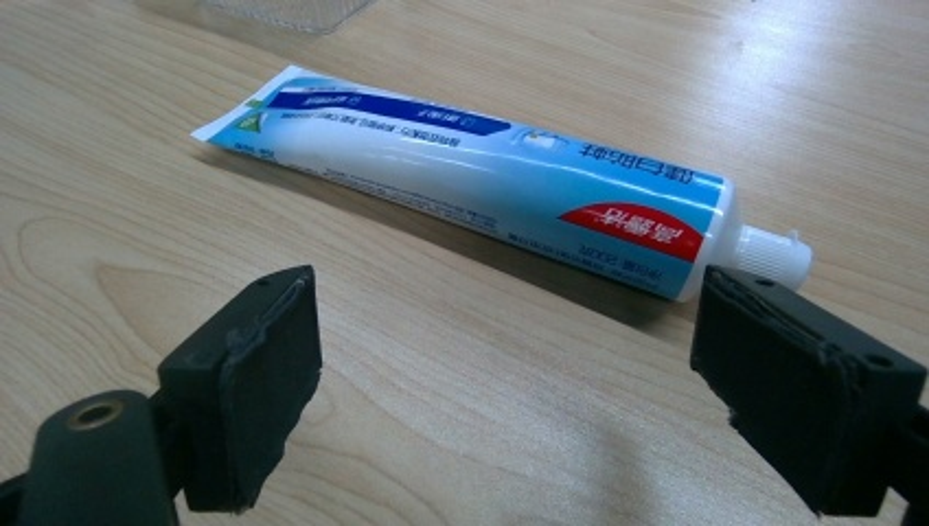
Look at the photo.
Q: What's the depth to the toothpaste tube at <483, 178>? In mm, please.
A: 145
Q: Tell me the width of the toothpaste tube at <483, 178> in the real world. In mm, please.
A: 36
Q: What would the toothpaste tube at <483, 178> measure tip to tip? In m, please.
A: 0.209
